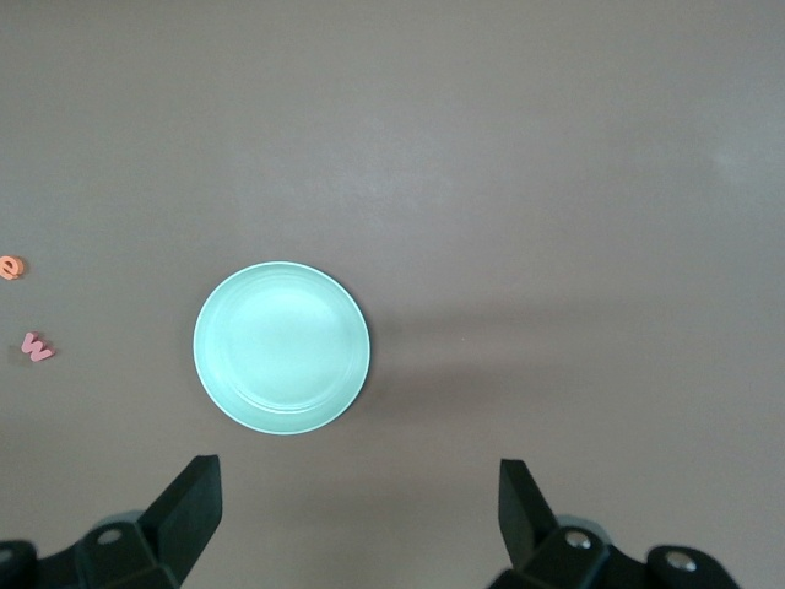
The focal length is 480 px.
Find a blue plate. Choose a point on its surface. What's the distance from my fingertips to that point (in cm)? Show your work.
Where the fingertips would meet: pixel (364, 469), depth ≈ 16.4 cm
Blue plate: pixel (282, 342), depth ≈ 54.9 cm
Ahead = object depth - fingertip depth = 54.9 - 16.4 = 38.5 cm
Right of the fingertips ≈ -12.0 cm
Down from the fingertips ≈ -0.6 cm
Distance = √(ahead² + right² + down²) = √(38.5² + (-12.0)² + (-0.6)²) = 40.3 cm
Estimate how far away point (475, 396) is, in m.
0.557
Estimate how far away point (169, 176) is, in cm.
53.6
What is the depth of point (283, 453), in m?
0.568
